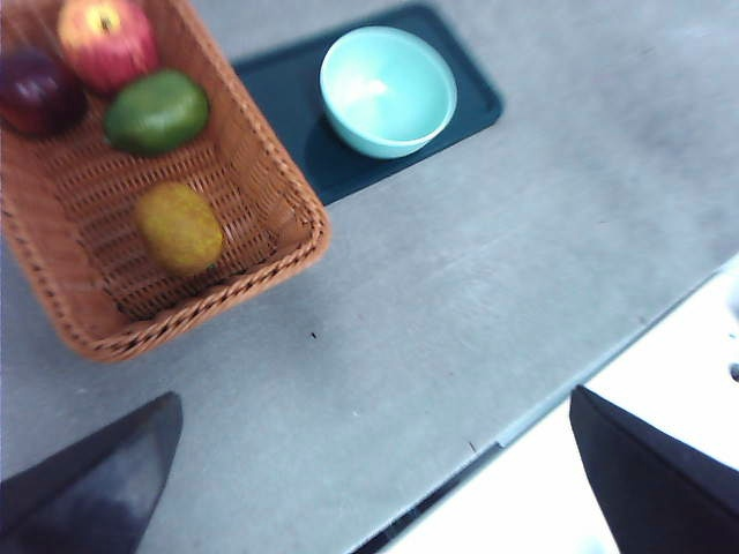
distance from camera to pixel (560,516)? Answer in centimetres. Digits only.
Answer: 42.4
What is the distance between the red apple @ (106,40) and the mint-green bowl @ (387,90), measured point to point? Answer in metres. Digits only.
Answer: 0.248
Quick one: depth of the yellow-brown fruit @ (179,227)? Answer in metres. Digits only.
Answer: 0.377
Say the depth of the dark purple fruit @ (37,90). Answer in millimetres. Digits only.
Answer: 384
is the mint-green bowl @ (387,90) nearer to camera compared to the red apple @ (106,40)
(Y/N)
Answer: N.
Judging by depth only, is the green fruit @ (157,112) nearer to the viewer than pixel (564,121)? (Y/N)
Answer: Y.
